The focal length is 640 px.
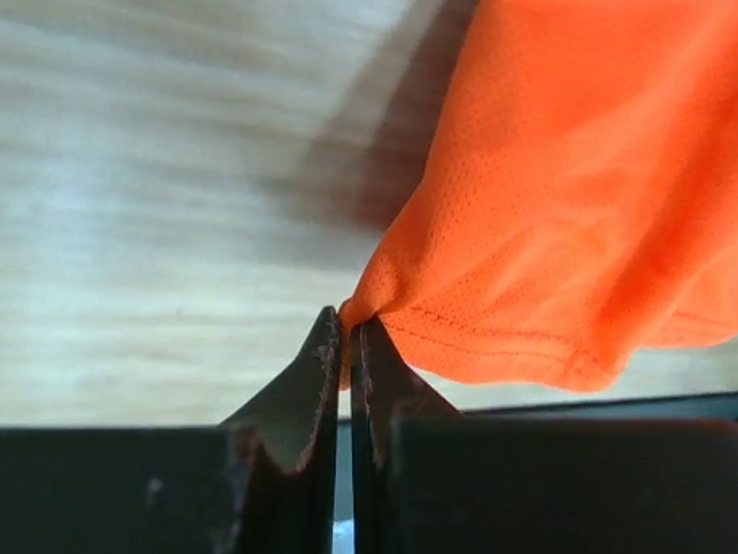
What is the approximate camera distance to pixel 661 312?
0.199 metres

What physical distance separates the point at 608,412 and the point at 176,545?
339 millimetres

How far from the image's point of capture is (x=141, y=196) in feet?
0.428

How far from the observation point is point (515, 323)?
7.09 inches

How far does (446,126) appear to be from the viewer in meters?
0.130

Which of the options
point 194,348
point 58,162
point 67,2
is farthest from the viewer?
point 194,348

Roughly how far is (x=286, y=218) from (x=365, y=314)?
30 mm

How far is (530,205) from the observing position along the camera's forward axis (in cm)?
14.5

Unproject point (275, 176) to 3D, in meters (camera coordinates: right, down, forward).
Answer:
(-0.020, -0.022, 0.137)

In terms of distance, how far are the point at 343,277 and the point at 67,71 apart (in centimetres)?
8.9

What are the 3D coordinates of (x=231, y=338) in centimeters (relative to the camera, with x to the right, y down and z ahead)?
(-3.9, 1.7, 18.2)

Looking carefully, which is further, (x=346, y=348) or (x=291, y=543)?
(x=346, y=348)

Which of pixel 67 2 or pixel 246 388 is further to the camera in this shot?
pixel 246 388

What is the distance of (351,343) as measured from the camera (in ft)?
0.413

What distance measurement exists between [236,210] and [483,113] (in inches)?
2.28

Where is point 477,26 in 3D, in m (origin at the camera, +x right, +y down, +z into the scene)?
(0.020, -0.047, 0.118)

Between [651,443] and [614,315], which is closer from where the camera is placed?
[651,443]

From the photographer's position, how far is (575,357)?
211mm

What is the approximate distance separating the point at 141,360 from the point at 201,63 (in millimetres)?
97

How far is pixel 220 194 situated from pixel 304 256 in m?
0.032

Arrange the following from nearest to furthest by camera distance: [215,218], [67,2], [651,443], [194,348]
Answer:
[651,443]
[67,2]
[215,218]
[194,348]

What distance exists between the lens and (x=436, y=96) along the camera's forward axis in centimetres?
13.2

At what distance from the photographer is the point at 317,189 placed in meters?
0.144
